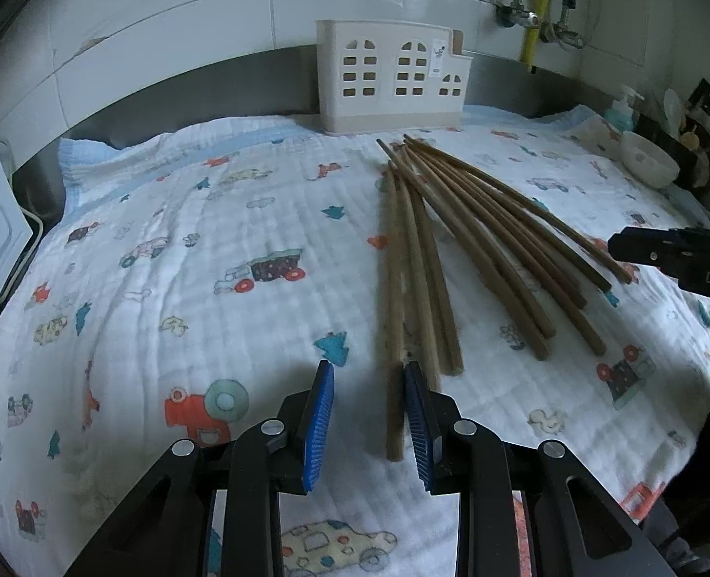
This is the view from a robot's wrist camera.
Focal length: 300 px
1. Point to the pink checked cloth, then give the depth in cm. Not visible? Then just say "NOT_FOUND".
NOT_FOUND
2. From where the camera stands, is point [468, 468] or point [539, 259] closer?
Point [468, 468]
3. How far from the camera would you say point [163, 103] is?
27.9 centimeters
4. Check whether the camera can see a white house-shaped utensil holder. Answer yes or no.
Yes
5. Please report the distance between the lens and the patterned white cloth @ [181, 272]. Not visible? Then just say "NOT_FOUND".
17.4 centimeters
